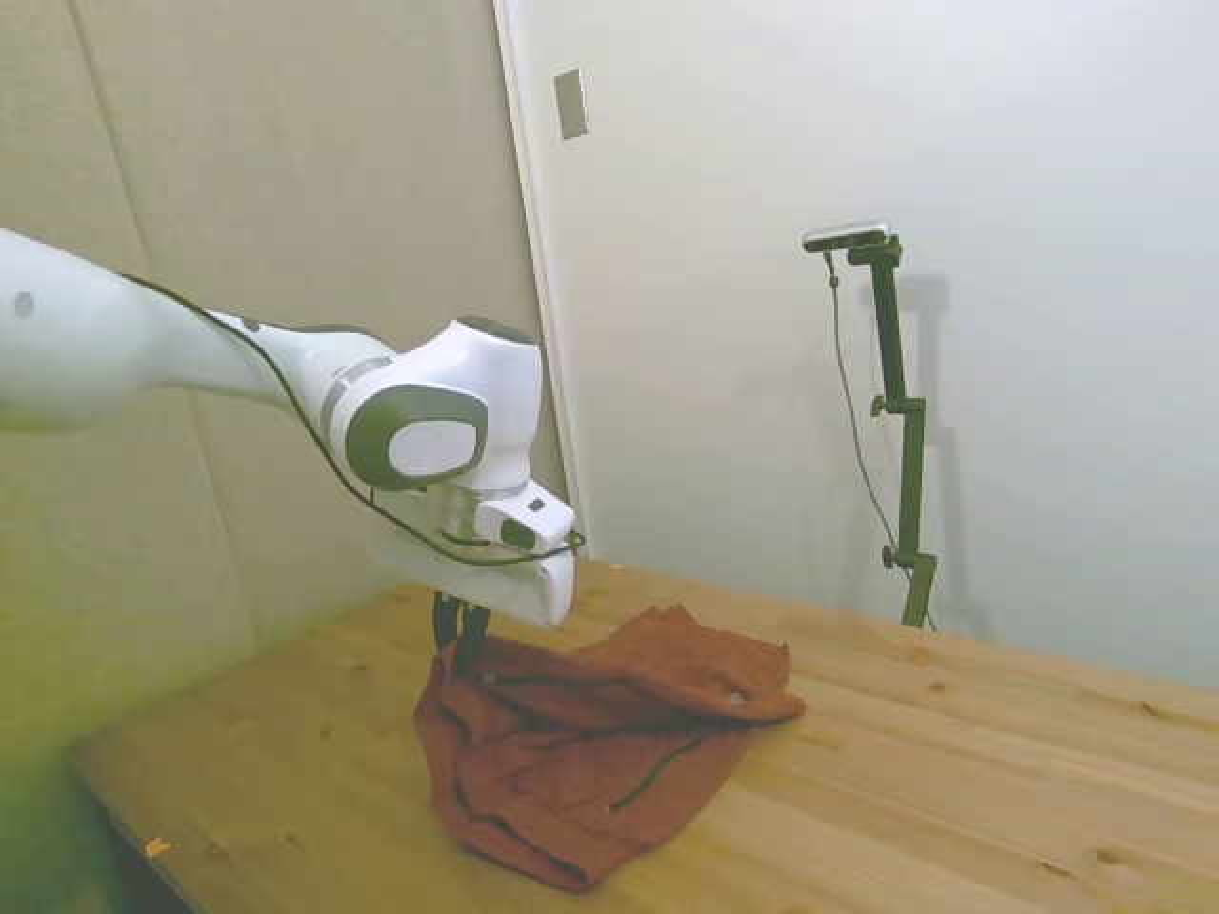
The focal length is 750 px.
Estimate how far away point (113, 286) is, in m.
0.422
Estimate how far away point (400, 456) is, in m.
0.550
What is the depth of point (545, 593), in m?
0.657
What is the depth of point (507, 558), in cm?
66.7
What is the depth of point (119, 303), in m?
0.419
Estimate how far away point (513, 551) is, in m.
0.647
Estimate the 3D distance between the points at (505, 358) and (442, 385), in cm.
5.6
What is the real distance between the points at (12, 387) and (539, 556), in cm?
37.8
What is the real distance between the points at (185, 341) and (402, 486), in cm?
18.0
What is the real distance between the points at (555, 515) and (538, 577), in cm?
5.7
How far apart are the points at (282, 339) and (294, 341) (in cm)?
1.0
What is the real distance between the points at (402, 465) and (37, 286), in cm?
24.0
